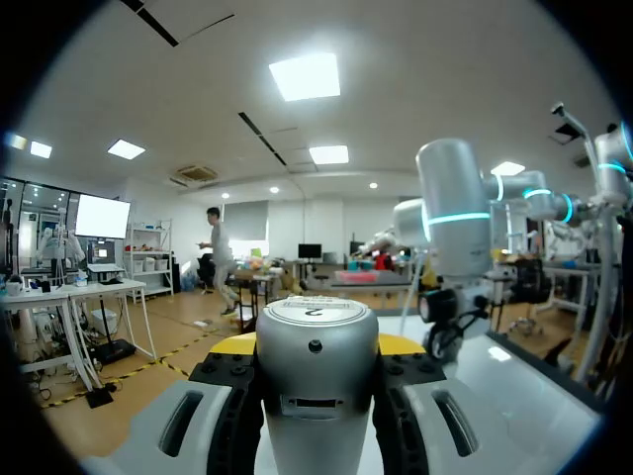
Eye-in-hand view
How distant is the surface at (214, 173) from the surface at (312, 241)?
2.742 m
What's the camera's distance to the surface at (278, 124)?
2.352 m
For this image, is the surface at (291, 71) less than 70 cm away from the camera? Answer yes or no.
no
